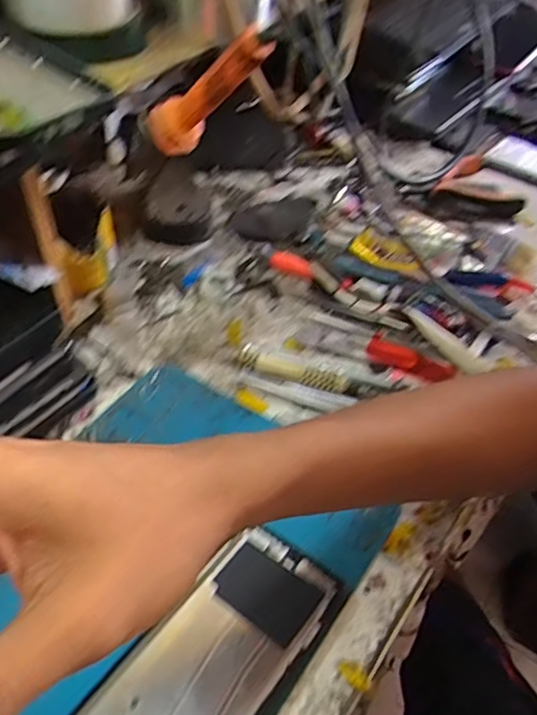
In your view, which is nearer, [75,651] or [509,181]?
[75,651]

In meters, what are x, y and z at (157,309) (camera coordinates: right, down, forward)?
(-0.087, -0.037, 0.488)

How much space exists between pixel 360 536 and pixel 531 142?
1.674 ft

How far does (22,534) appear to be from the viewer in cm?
15.7

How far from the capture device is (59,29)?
16.60 inches

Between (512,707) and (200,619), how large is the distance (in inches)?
17.62

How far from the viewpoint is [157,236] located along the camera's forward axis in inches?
21.50

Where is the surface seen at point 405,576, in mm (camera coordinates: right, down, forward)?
(78, 125, 340)

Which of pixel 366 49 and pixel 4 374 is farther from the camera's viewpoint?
pixel 366 49

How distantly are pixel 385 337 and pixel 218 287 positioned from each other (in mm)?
140

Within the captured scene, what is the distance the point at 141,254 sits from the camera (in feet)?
1.75

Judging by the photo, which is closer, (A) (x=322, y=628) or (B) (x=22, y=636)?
(B) (x=22, y=636)

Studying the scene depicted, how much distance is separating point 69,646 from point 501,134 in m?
0.69

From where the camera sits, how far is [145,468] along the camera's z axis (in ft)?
0.61

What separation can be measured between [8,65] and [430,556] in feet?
1.20

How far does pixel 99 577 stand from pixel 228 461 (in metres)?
0.06

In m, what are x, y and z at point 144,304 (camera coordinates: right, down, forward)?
(-0.098, -0.041, 0.488)

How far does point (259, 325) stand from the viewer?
1.577 feet

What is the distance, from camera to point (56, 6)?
0.41 metres

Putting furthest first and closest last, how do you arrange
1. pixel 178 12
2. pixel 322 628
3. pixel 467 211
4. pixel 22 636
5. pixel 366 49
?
pixel 366 49
pixel 467 211
pixel 178 12
pixel 322 628
pixel 22 636

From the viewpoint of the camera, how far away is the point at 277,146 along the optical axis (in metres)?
0.66

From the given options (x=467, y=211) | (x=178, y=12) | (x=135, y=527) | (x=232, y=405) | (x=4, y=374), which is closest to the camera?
(x=135, y=527)

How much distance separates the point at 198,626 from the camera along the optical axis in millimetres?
309
